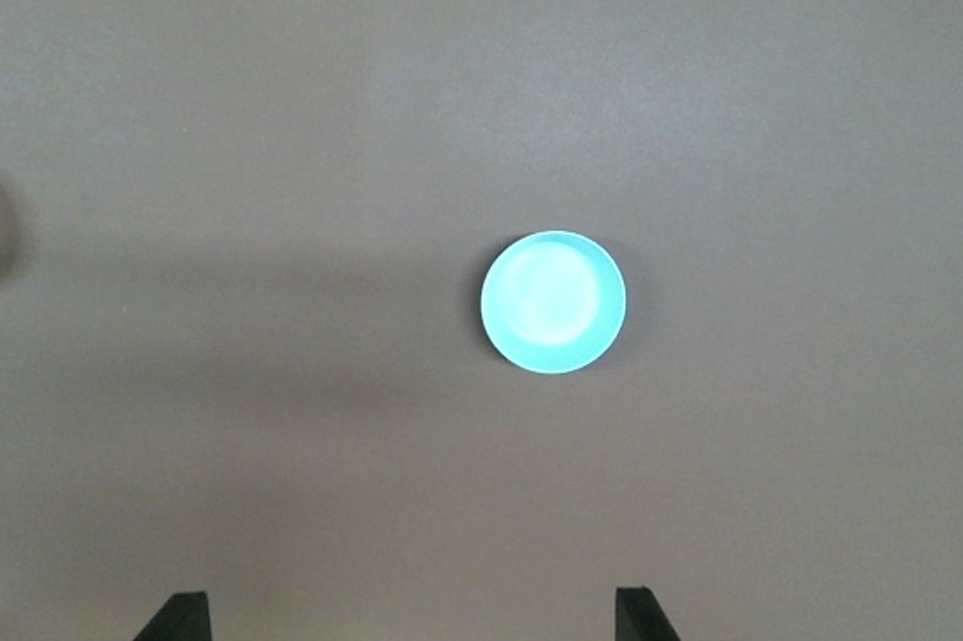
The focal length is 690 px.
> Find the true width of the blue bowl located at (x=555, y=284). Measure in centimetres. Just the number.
12.0
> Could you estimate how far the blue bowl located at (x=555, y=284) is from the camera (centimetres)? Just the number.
60.0
